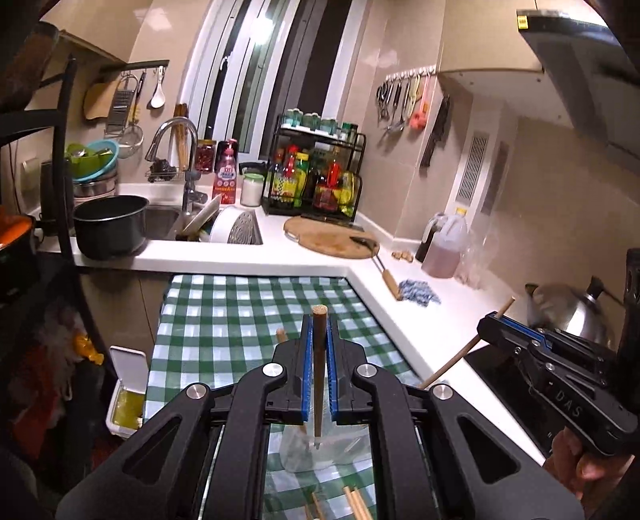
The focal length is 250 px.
- Camera distance of the spot at x=268, y=101, in centimeters?
- about 97.5 centimeters
- Which is the far one, the spot at x=487, y=132 or the spot at x=181, y=283?
- the spot at x=487, y=132
- Estimate the camera's range to the spot at x=448, y=111. Give it in centimeters.
- about 67.5 centimeters
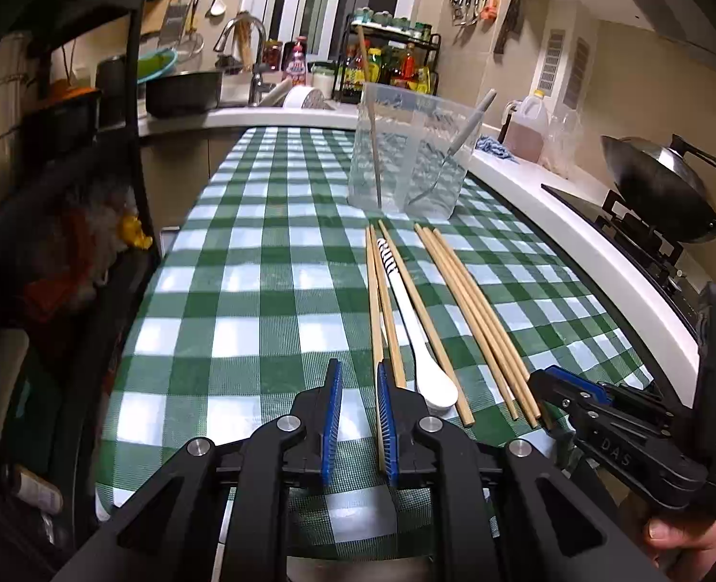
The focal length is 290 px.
- Camera distance of the spot at x=428, y=223, in centimeters?
- about 35.0 centimeters
- Which is the far one, the spot at x=390, y=235 or the spot at x=287, y=287?
- the spot at x=390, y=235
- Estimate the camera's range to the spot at x=160, y=118. Give it in centimeters.
- about 52.9 centimeters
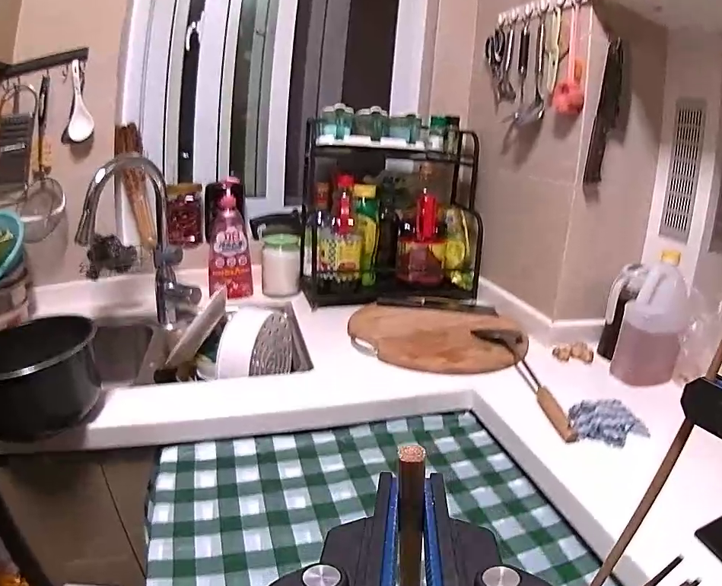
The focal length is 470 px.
- Camera distance of the spot at x=652, y=161, in centimeters?
- about 79.1 centimeters
- Which is the far one, the spot at x=488, y=502 or the spot at x=373, y=552?
- the spot at x=488, y=502
- Estimate the camera's range to the spot at x=128, y=359. Give it in centimeters.
- about 81.8 centimeters
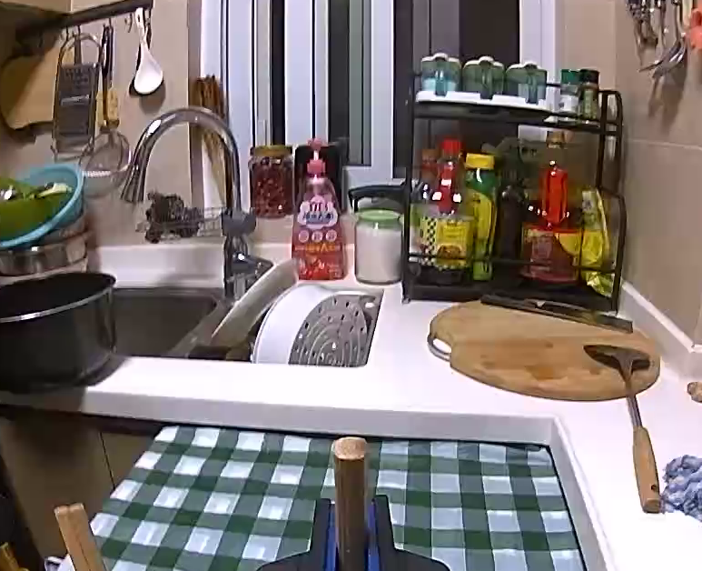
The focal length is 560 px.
- Camera distance of the spot at x=659, y=174, in centimeters?
- about 80.1 centimeters
- Which is the far one, the spot at x=6, y=355 or the spot at x=552, y=510?
- the spot at x=6, y=355
- Estimate the camera's range to the spot at x=694, y=431. Give it in centimeters.
- about 55.7 centimeters
